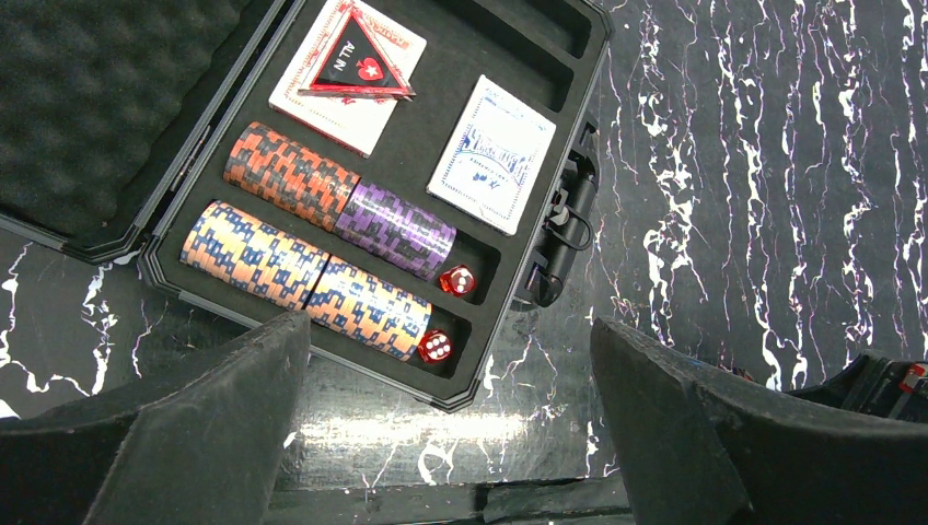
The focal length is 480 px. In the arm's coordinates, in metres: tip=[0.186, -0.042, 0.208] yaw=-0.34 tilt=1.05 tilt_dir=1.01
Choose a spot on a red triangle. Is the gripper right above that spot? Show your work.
Red triangle: pixel (356, 70)
Where the gripper would land: (369, 326)
Error right in the picture ≈ -0.011 m
Error up in the picture ≈ 0.154 m
Picture right, in the arm's axes = (cos(yaw), sin(yaw)) = (cos(-0.34), sin(-0.34)) = (0.943, -0.333)
Picture up, in the arm's axes = (-sin(yaw), cos(yaw)) = (0.333, 0.943)
Move = error right * picture right + error up * picture up = -0.011 * (0.943, -0.333) + 0.154 * (0.333, 0.943) = (0.041, 0.149) m
Target = tip + move = (0.186, -0.042) + (0.041, 0.149) = (0.227, 0.107) m
Distance to move = sqrt(0.041^2 + 0.149^2) = 0.155 m
Lined up (within 0.02 m)? 0.155 >= 0.02, so no
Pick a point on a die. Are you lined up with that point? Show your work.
Die: pixel (459, 283)
Where the gripper would land: (369, 326)
Error right in the picture ≈ 0.063 m
Error up in the picture ≈ 0.029 m
Picture right, in the arm's axes = (cos(yaw), sin(yaw)) = (cos(-0.34), sin(-0.34)) = (0.943, -0.333)
Picture up, in the arm's axes = (-sin(yaw), cos(yaw)) = (0.333, 0.943)
Move = error right * picture right + error up * picture up = 0.063 * (0.943, -0.333) + 0.029 * (0.333, 0.943) = (0.069, 0.006) m
Target = tip + move = (0.186, -0.042) + (0.069, 0.006) = (0.255, -0.036) m
Distance to move = sqrt(0.069^2 + 0.006^2) = 0.069 m
Lined up (within 0.02 m)? 0.069 >= 0.02, so no
